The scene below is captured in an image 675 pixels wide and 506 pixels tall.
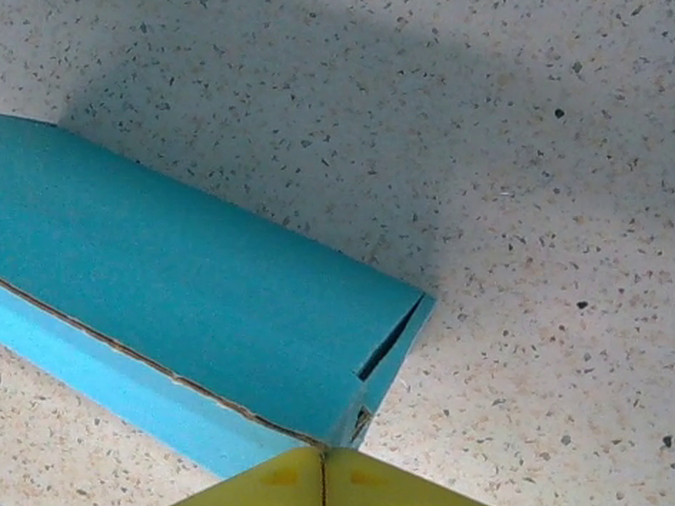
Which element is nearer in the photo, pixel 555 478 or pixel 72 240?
pixel 72 240

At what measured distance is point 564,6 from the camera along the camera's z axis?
220mm

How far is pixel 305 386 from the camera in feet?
0.35

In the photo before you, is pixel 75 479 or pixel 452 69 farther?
pixel 75 479

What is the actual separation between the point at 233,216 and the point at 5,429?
178mm

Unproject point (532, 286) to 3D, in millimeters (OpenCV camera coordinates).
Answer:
(77, 13, 222)

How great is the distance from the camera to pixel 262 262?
173mm

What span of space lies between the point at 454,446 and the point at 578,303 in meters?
0.08

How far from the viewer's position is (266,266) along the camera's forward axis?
6.74 inches

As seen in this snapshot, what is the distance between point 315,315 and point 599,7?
0.17 meters

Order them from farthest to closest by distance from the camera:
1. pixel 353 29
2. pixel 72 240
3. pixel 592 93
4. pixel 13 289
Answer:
pixel 353 29
pixel 592 93
pixel 72 240
pixel 13 289

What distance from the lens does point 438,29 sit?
0.23 m

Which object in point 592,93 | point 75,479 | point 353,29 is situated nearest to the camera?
point 592,93

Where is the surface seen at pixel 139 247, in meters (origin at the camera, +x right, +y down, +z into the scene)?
(-0.053, -0.001, 0.148)

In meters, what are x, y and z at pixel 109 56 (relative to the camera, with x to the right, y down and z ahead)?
(-0.109, -0.094, 0.265)

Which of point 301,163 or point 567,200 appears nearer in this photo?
point 567,200

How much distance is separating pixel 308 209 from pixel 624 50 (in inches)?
5.36

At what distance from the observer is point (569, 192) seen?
0.720ft

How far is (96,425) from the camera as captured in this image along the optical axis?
26.8 cm

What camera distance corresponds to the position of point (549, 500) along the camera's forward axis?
22.1 cm

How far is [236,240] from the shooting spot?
0.19 m

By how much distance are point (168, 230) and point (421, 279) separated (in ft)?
0.35

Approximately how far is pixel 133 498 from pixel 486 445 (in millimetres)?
169
